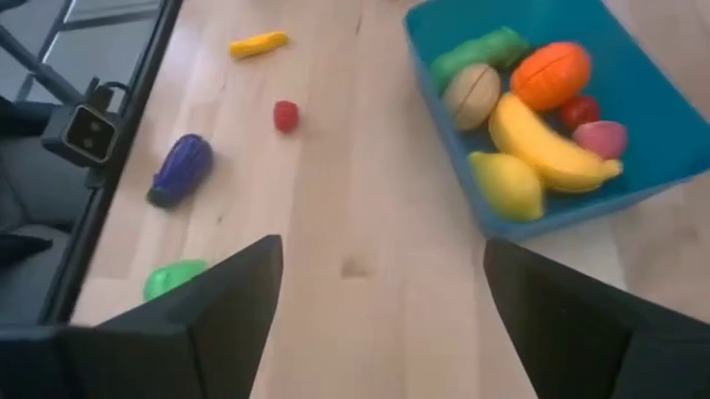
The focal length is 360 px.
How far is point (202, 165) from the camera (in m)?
0.331
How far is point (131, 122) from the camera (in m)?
0.389
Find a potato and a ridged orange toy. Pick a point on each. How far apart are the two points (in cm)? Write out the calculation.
Potato: at (472, 94), depth ≈ 26.7 cm
Ridged orange toy: at (550, 77), depth ≈ 25.5 cm
Offset across the image ≈ 5.3 cm
Depth offset = 26.7 - 25.5 = 1.2 cm
Total distance = sqrt(offset across the image^2 + depth offset^2) = sqrt(5.3^2 + 1.2^2) = 5.4 cm
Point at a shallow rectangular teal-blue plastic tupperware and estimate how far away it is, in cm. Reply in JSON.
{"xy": [667, 155], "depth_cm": 22.2}
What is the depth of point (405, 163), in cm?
30.4
